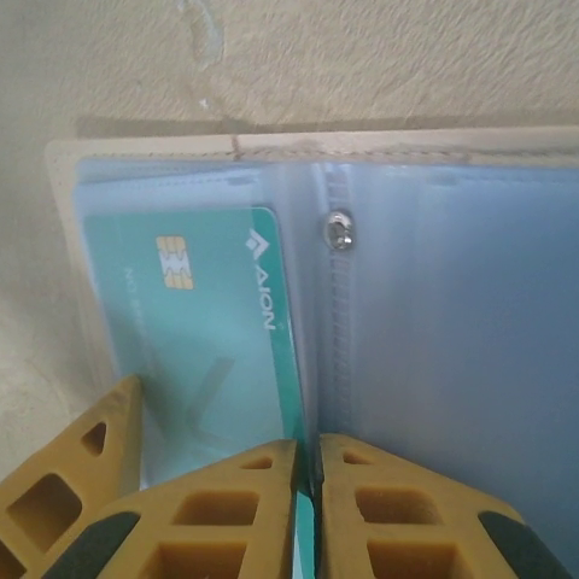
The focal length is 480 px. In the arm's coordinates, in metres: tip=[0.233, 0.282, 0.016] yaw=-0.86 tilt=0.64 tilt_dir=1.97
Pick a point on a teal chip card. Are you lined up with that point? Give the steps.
Teal chip card: at (206, 326)
Spot straight below the gripper: (325, 444)
Gap right in the picture ~ -0.024 m
Gap up in the picture ~ 0.022 m
Picture right, in the arm's axes = (cos(yaw), sin(yaw)) = (cos(-0.86), sin(-0.86)) = (0.652, -0.758)
Picture up, in the arm's axes = (-sin(yaw), cos(yaw)) = (0.758, 0.652)
Move = gap right * picture right + gap up * picture up = -0.024 * (0.652, -0.758) + 0.022 * (0.758, 0.652) = (0.001, 0.033) m
Goal = tip + move = (0.233, 0.282) + (0.001, 0.033) = (0.234, 0.315) m
Length of the move = sqrt(0.001**2 + 0.033**2) = 0.033 m
Lined up (within 0.02 m)? 0.033 >= 0.02, so no
